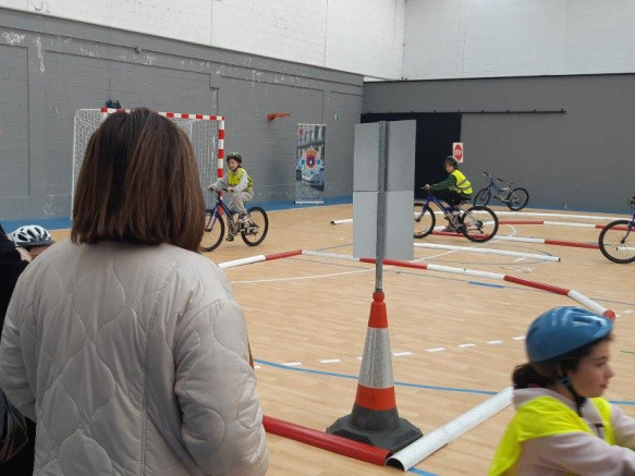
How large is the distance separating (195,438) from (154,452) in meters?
0.09

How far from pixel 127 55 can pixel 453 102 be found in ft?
32.6

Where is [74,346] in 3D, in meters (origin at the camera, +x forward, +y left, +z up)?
(1.35, 0.44, -0.20)

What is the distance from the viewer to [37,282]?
1432mm

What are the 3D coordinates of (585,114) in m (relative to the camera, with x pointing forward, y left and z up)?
(19.54, -6.80, 3.13)

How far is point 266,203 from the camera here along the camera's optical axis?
62.1 ft

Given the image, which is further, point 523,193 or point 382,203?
point 523,193

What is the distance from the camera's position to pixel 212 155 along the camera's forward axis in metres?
16.9

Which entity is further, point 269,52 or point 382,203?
point 269,52

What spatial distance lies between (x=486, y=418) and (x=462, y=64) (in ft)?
62.9

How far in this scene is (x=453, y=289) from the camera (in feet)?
26.7

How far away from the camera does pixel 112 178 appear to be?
4.42ft

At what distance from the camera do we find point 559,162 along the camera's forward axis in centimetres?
2002

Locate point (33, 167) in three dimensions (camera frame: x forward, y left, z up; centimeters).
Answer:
(1324, 510, 127)

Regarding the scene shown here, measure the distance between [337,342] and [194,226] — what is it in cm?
447

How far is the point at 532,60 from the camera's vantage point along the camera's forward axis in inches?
830

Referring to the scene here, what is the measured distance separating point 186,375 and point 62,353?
0.87 feet

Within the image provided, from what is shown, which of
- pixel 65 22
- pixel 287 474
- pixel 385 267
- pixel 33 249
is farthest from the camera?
pixel 65 22

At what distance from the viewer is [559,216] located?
57.4 feet

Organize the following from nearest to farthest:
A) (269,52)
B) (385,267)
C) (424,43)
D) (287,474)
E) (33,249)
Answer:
1. (33,249)
2. (287,474)
3. (385,267)
4. (269,52)
5. (424,43)

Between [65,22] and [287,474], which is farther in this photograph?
[65,22]

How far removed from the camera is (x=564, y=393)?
6.17ft

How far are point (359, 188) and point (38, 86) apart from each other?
423 inches
